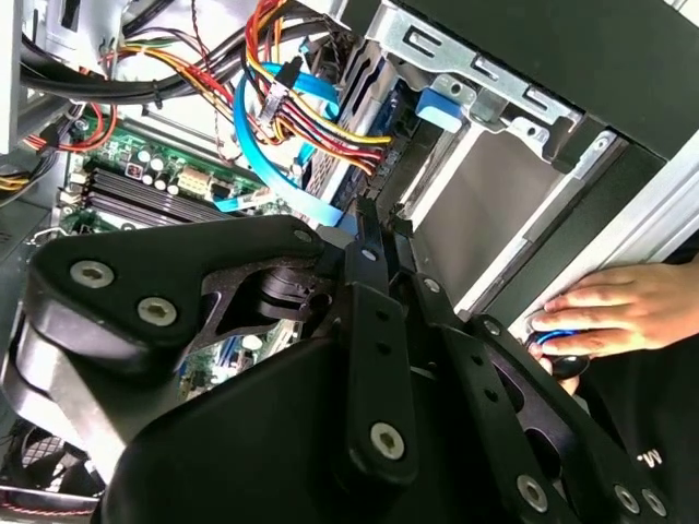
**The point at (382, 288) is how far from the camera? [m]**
0.108 m

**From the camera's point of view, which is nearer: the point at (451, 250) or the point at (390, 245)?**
the point at (390, 245)

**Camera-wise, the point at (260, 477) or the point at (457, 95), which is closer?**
the point at (260, 477)

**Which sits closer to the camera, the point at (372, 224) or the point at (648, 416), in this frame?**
the point at (372, 224)

